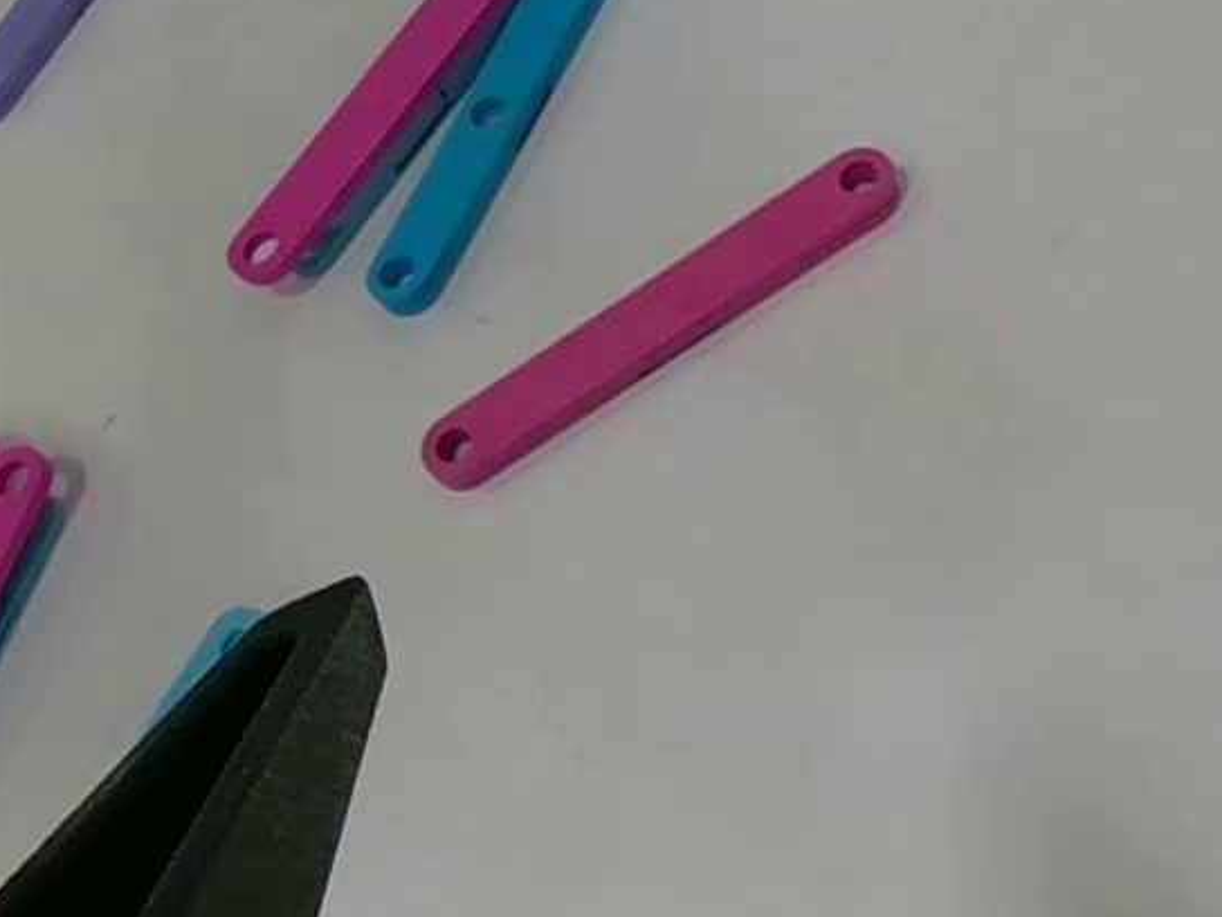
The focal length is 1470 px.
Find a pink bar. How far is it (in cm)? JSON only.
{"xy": [843, 198], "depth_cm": 33.4}
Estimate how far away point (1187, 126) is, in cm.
33.0
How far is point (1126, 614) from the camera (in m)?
0.291
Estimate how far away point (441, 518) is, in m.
0.340
